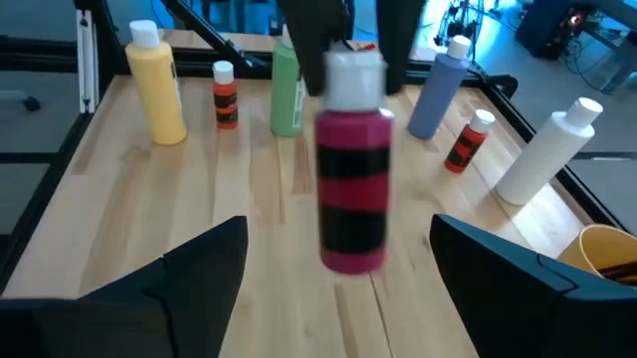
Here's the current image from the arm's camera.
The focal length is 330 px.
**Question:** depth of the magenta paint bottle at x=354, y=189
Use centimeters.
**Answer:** 13.3

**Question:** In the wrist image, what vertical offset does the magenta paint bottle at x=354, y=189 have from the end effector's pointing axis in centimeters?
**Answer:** up 0.4

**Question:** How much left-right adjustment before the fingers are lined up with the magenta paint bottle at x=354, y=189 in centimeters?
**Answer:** right 0.5

